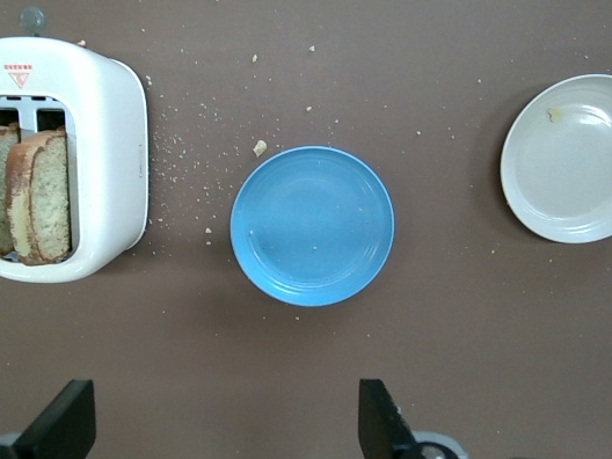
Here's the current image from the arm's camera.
The correct sideways move for the gripper to line up with the plate at <313, 215> is to the right.
Centring the toaster horizontally in the photo means moving it to the right.
Looking at the image, the plate at <313, 215> is positioned relative to the toaster in this vertical direction: down.
the depth move for the toaster to reach the plate at <313, 215>, relative to the camera, is farther
